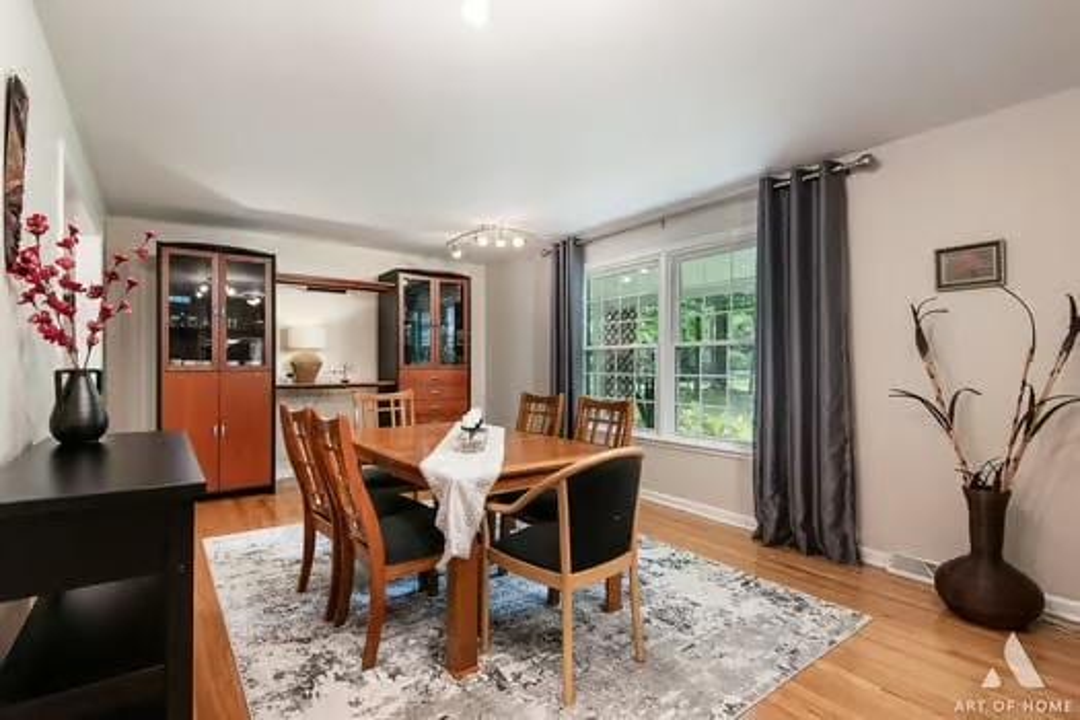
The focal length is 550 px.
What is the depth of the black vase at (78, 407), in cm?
166.2
